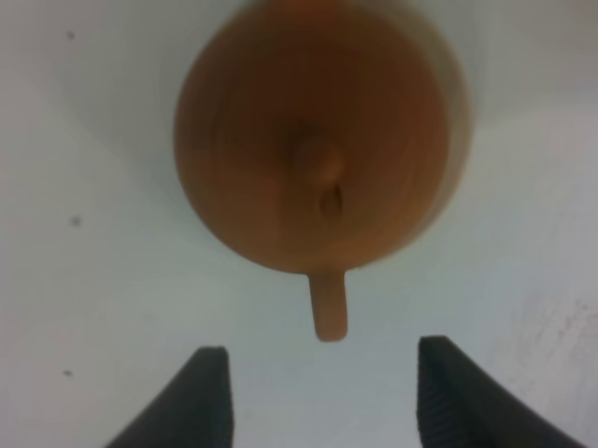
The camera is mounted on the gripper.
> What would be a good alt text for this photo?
A round object with a narrow piece sticking out lies on a pale surface, with two gripper fingers at the bottom edge.
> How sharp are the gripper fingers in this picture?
The gripper fingers look blurry and out of focus.
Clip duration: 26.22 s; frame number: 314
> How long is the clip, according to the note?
The clip is 26.22 s long.
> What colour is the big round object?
Brown
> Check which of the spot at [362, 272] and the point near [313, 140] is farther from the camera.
spot at [362, 272]
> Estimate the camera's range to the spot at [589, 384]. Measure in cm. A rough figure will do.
25
